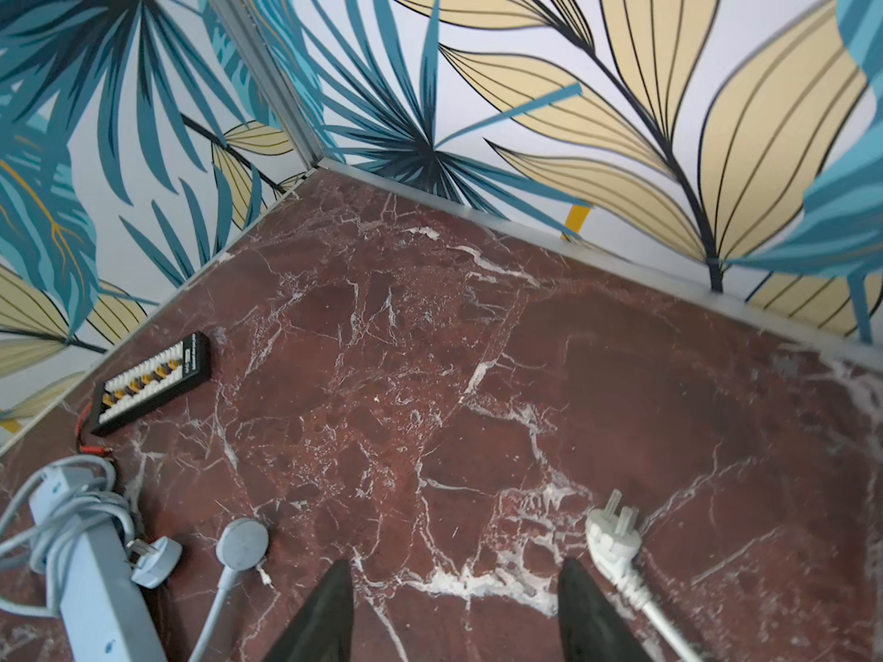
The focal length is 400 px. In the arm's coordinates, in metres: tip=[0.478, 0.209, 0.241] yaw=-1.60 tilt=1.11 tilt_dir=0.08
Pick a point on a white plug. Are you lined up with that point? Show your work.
White plug: pixel (613, 541)
Where the gripper would land if lowered straight down: (523, 634)
Gap right in the image ≈ 0.066 m
Gap up in the image ≈ 0.047 m
Image right, in the arm's axes = (cos(yaw), sin(yaw)) = (cos(-1.60), sin(-1.60)) = (-0.029, -1.000)
Image up, in the arm's axes = (-sin(yaw), cos(yaw)) = (1.000, -0.029)
Move = gap right × image right + gap up × image up = 0.066 × (-0.029, -1.000) + 0.047 × (1.000, -0.029) = (0.045, -0.067) m
Goal = tip + move = (0.478, 0.209) + (0.045, -0.067) = (0.523, 0.142) m
Distance to move = √(0.045² + (-0.067)²) = 0.081 m
Lined up (within 0.02 m)? 0.081 ≥ 0.02, so no
